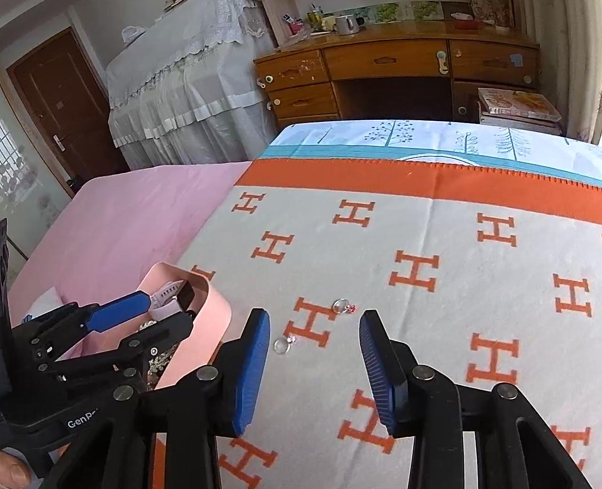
- Please tell me the depth of the H-patterned blanket at x=442, y=254 as seen from the camera. (in centimeters) Digits only.
= 27.0
- Point x=293, y=471 or point x=517, y=104: which one is nearer the camera?
= point x=293, y=471
- Give me the depth of point x=221, y=26. (in centimeters) Digits only.
= 107.5
- Looking at this photo, what's the depth of point x=342, y=416 in centimeters? Digits only.
= 20.2
- How far into the scene is point x=549, y=241, counting from the camera in centimeters? Digits only.
= 22.6
